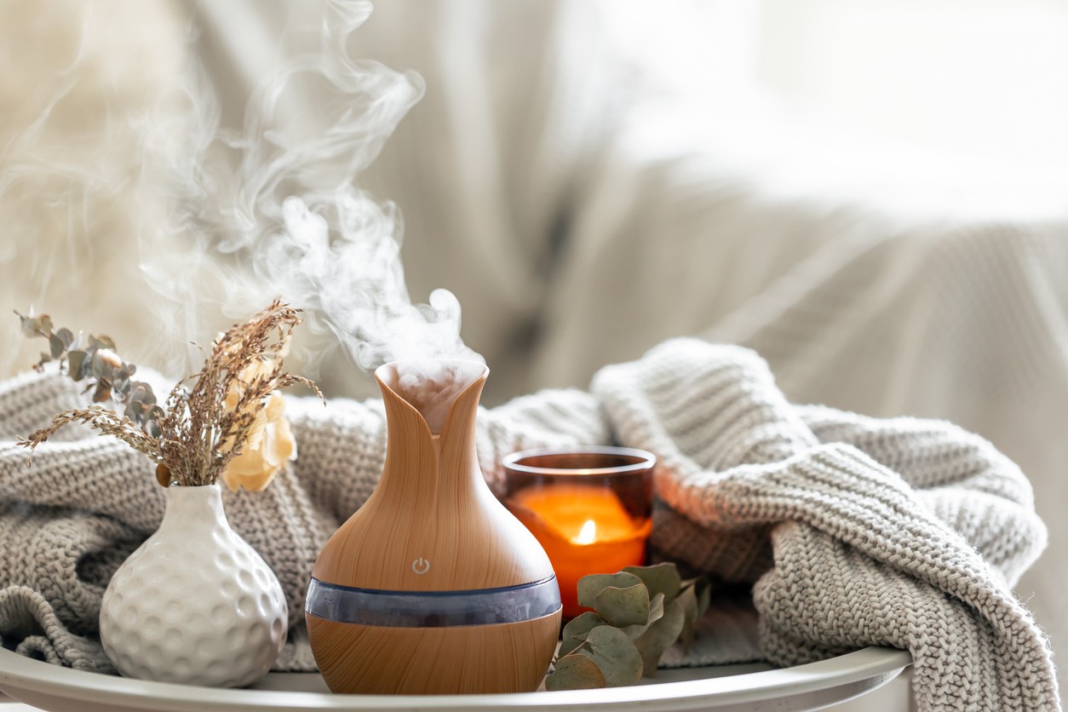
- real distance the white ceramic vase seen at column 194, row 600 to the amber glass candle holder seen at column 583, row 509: 197 mm
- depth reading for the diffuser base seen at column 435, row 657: 634 mm
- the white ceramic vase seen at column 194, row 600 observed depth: 652 mm
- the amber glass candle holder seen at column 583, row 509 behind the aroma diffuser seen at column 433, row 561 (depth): 115 mm
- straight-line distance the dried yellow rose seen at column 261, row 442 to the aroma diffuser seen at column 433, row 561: 118 mm
